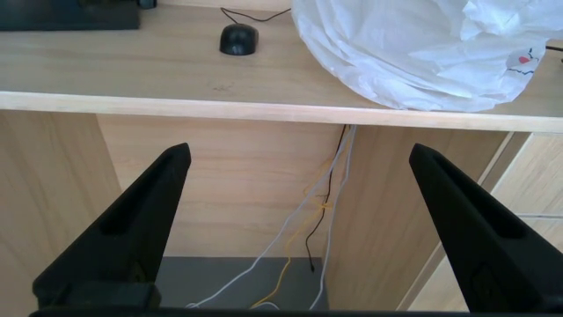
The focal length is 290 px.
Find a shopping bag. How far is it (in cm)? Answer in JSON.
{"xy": [422, 44], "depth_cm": 23.8}
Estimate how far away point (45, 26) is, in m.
0.433
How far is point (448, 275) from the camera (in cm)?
45.1
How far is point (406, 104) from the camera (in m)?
0.270
